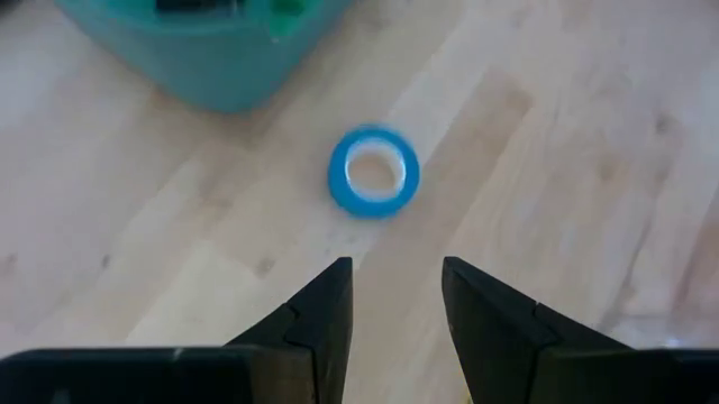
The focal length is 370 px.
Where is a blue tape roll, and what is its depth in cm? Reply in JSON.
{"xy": [365, 205], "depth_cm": 24.6}
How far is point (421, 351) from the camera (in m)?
0.25
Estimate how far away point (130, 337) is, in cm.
22.4
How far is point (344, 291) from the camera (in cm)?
8.4
